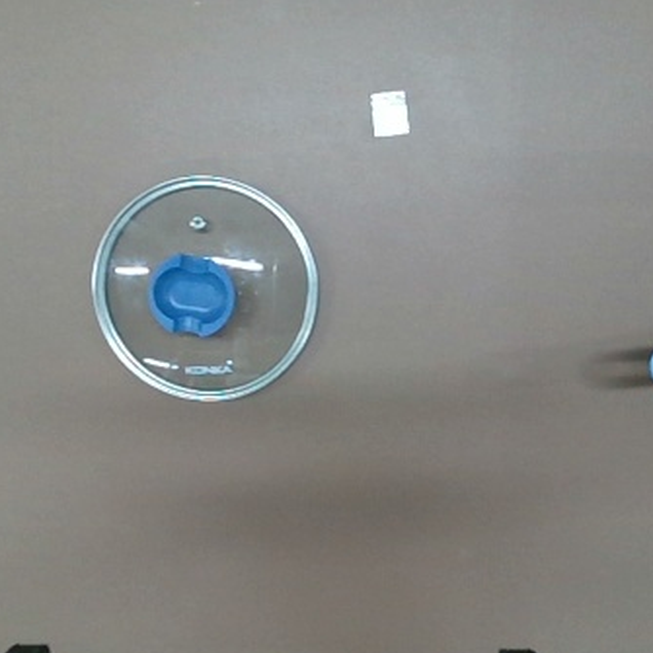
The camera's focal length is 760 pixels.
- If each half of the frame held a separate inventory, which half's inventory, left or right, would contain the lid?
- left
- Which vertical edge of the frame is the closest one to the lid, left or right?
- left
